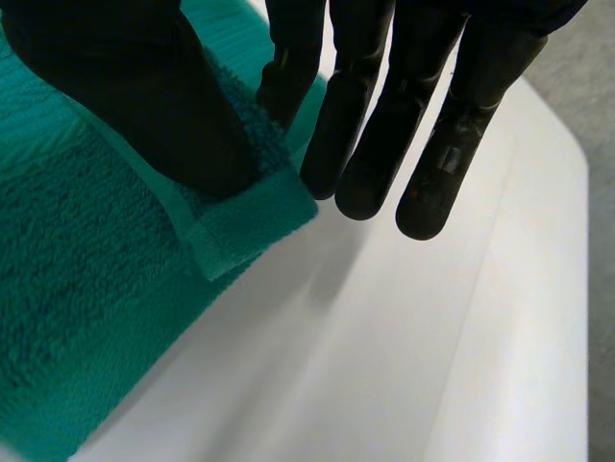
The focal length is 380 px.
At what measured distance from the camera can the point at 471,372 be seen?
0.727 feet

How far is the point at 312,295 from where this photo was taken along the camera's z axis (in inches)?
7.19

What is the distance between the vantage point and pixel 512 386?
0.237 metres

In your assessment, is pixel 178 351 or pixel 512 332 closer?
pixel 178 351

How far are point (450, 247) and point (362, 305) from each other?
92mm

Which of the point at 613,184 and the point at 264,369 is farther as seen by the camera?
the point at 613,184

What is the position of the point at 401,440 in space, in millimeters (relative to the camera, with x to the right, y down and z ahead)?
(47, 102, 181)

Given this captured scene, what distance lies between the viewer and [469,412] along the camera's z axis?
21.0cm

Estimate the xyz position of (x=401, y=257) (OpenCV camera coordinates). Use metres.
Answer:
(0.057, 0.018, 0.224)

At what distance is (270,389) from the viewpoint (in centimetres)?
15.7

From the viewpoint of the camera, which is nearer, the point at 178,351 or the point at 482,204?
the point at 178,351

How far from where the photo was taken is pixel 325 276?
19.0 cm

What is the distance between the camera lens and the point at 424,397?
197mm

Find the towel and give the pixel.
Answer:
(97,270)

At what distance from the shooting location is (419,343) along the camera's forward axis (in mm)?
208

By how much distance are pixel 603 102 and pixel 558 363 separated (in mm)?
400

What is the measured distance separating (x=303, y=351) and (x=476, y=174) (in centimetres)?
22.8

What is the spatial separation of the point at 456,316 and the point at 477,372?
34mm
